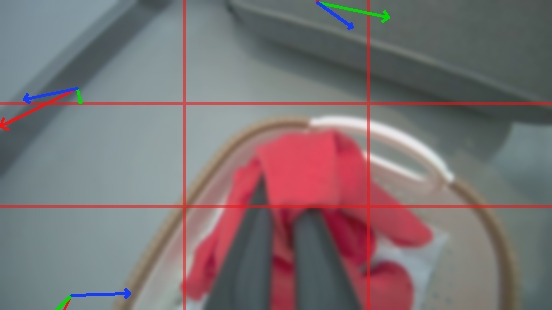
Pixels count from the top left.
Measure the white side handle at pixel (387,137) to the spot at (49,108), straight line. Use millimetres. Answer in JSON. {"answer_mm": 554}
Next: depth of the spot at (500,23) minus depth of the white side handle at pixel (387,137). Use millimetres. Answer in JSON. {"answer_mm": 26}
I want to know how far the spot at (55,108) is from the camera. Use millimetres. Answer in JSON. {"answer_mm": 375}
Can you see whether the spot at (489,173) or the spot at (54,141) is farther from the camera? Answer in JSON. {"answer": "spot at (54,141)"}
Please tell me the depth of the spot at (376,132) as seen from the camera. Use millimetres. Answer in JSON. {"answer_mm": 151}
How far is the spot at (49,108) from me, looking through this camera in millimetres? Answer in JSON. {"answer_mm": 371}
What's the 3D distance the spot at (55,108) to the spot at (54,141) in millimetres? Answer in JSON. {"answer_mm": 71}
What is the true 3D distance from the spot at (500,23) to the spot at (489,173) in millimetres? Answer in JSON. {"answer_mm": 229}
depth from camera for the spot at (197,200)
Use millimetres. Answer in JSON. {"answer_mm": 166}
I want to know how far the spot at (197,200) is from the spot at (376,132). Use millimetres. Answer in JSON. {"answer_mm": 145}
